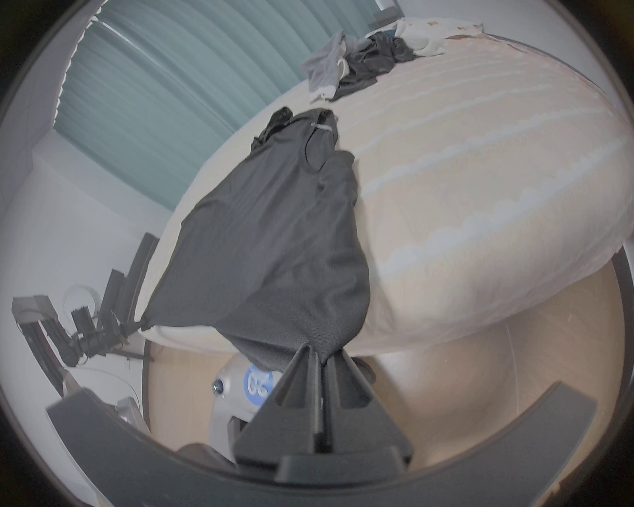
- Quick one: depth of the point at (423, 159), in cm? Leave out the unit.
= 13.5
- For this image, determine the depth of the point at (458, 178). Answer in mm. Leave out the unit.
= 111
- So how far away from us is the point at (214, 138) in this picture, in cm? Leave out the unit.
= 138.7
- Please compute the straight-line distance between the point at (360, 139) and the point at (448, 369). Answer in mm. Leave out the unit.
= 565
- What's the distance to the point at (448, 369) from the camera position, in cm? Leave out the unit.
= 33.3
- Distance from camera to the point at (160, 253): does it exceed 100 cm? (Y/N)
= N
